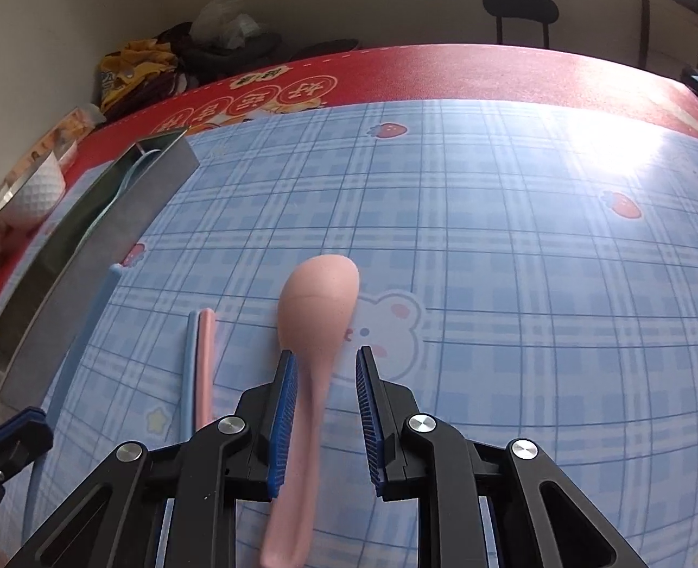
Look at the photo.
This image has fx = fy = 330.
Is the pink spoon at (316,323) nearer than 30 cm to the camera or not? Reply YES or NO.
YES
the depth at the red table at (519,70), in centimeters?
about 28.4 cm
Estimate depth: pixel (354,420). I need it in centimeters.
about 12.6 cm
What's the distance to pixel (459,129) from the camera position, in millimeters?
about 228 mm
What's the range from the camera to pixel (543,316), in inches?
about 5.2 in
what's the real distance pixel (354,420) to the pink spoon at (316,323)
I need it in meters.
about 0.043 m
